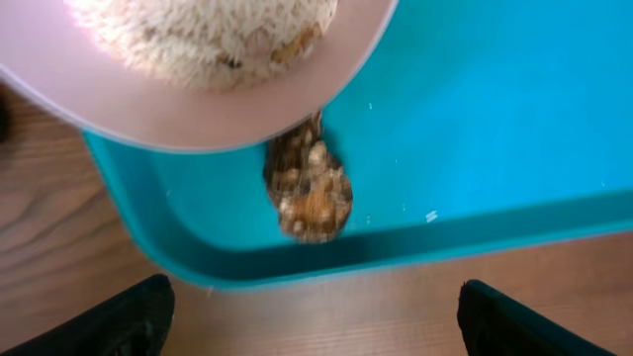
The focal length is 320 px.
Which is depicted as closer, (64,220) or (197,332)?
(64,220)

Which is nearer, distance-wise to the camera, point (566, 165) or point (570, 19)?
point (570, 19)

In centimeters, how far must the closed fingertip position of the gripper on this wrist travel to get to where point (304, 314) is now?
11.4

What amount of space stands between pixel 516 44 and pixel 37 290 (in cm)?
26.8

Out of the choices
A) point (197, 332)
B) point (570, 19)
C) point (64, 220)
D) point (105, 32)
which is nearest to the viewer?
point (105, 32)

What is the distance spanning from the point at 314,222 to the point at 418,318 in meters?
0.115

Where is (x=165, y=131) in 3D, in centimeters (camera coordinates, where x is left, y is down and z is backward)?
(4.8, -1.5, -10.1)

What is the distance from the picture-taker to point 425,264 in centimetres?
18.7

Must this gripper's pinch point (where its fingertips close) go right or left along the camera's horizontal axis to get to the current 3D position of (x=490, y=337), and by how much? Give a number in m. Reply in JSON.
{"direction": "right", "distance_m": 0.044}

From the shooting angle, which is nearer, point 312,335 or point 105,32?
point 105,32

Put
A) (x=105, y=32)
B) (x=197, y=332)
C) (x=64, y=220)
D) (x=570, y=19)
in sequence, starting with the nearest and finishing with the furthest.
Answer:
1. (x=105, y=32)
2. (x=570, y=19)
3. (x=64, y=220)
4. (x=197, y=332)

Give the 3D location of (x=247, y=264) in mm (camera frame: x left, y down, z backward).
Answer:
(37, 45, -171)

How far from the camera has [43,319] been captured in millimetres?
184

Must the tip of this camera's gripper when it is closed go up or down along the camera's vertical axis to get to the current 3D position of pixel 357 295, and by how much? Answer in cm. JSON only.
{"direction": "down", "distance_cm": 3.6}

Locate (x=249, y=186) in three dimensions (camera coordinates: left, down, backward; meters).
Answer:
(0.032, 0.004, -0.154)

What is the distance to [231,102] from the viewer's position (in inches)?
4.51

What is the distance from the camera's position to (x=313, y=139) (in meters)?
0.120

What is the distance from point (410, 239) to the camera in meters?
0.170

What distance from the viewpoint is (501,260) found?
18.9 cm

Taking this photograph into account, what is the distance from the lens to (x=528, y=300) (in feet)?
0.674

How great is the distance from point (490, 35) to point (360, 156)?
0.240 feet

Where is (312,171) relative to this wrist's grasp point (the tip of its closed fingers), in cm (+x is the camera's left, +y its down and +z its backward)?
(0.1, -3.7, -3.3)

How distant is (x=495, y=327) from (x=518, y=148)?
0.108 meters

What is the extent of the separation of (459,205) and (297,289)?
4.02 inches

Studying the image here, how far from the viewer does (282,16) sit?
0.356 feet

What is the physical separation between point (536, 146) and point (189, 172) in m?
0.166

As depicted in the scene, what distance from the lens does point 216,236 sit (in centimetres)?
16.5
